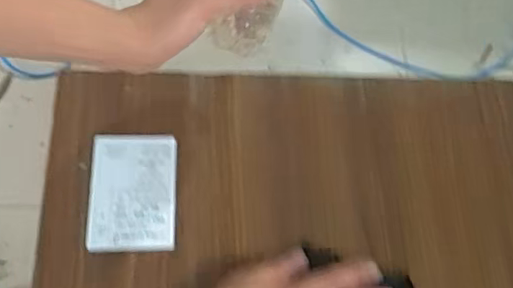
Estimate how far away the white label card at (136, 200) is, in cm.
53.3
